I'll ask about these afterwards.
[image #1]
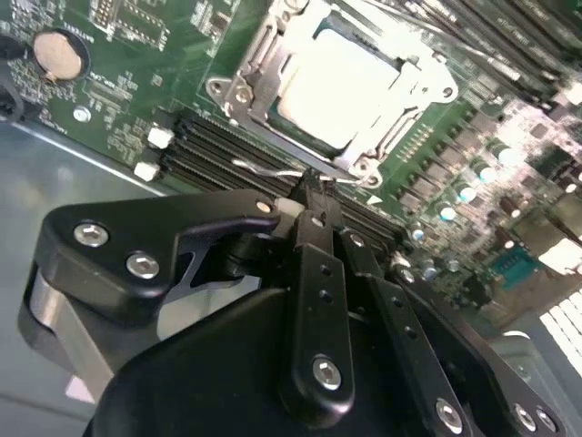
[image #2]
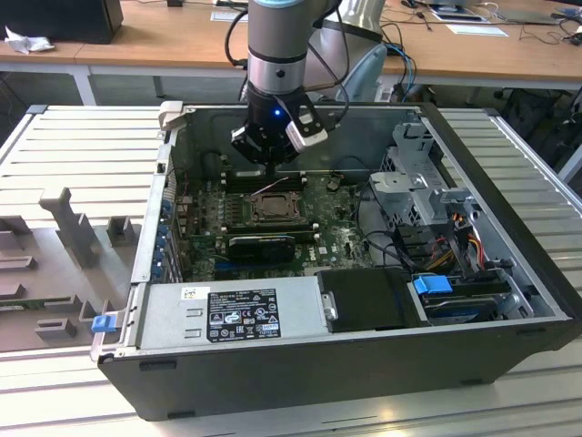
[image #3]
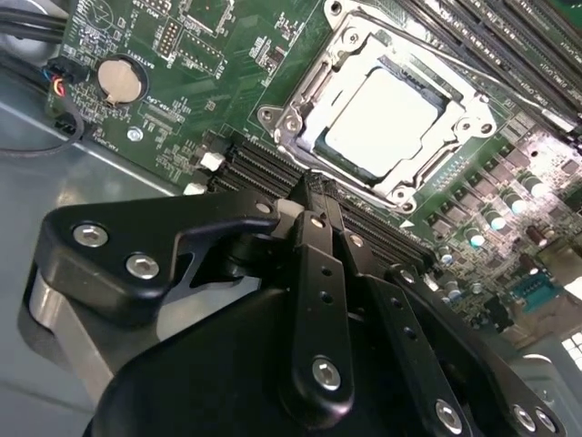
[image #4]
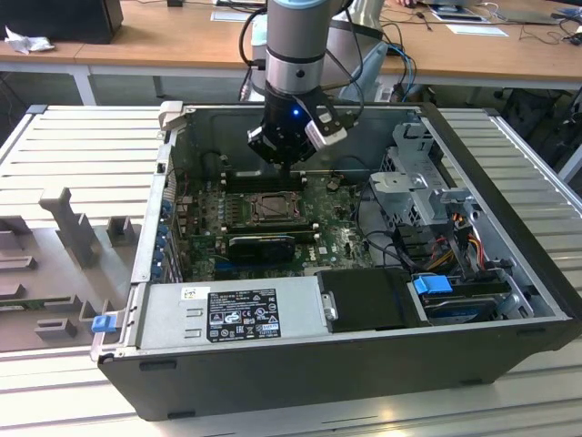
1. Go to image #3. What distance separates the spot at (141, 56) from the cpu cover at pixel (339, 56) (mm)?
It's about 90 mm.
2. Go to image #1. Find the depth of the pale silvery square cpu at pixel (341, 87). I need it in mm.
I'd estimate 161 mm.
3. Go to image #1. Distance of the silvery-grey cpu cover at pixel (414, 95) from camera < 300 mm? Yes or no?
Yes
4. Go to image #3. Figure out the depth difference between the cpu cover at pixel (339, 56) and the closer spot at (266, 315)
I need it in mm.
I'd say 79 mm.
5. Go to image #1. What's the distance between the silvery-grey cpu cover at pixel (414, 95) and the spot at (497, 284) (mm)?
roughly 139 mm
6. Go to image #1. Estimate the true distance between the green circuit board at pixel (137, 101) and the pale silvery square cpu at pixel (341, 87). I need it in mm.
They're about 98 mm apart.
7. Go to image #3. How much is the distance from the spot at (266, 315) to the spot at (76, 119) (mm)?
Roughly 146 mm.
